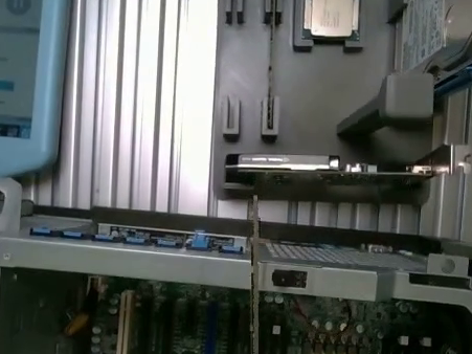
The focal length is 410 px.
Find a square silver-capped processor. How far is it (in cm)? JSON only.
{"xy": [332, 5], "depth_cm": 37.6}
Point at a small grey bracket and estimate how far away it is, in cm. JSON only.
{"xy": [404, 100], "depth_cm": 25.5}
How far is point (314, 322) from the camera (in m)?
0.381
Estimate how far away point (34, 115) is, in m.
0.376
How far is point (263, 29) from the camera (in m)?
0.392
